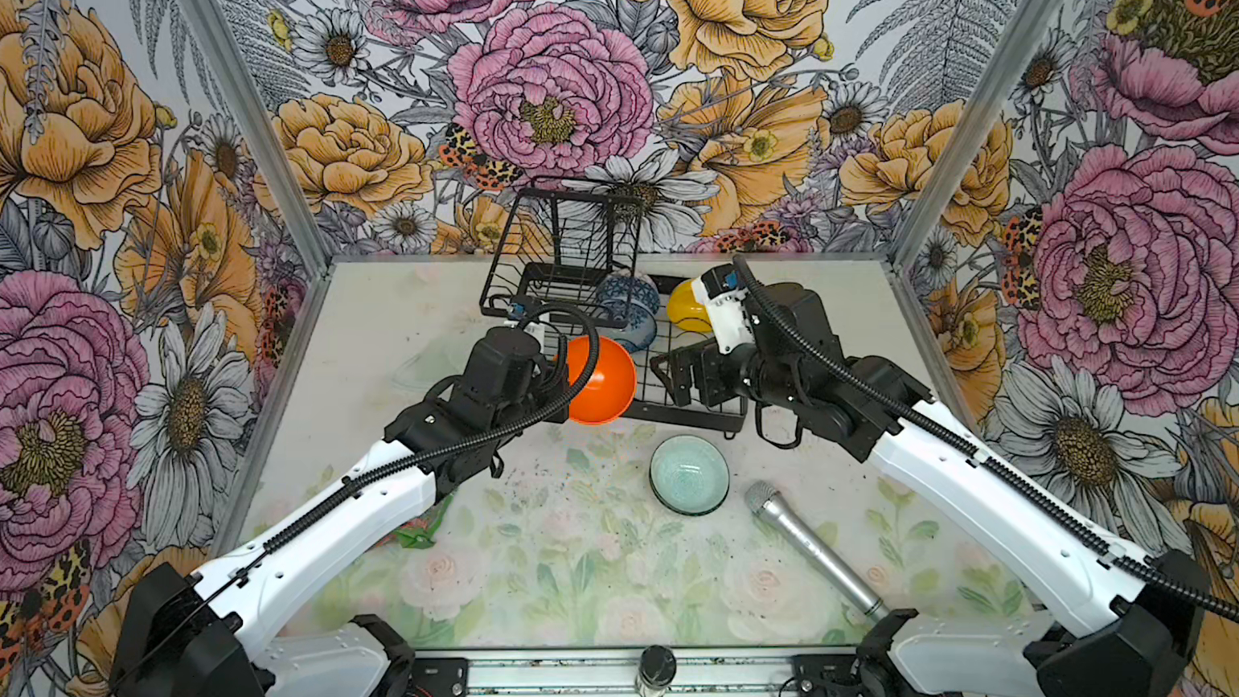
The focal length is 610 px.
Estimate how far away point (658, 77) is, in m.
0.987
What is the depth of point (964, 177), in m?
1.086
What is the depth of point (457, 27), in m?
0.921
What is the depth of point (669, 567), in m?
0.852
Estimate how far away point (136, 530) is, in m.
0.767
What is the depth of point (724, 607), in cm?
82.1
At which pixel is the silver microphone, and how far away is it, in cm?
(764, 496), 88.0 cm
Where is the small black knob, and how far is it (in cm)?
(657, 663), 68.6 cm
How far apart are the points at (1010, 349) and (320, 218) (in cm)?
124.6
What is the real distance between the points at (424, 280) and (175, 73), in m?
0.519
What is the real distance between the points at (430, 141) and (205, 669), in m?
0.871
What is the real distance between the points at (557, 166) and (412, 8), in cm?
34.6
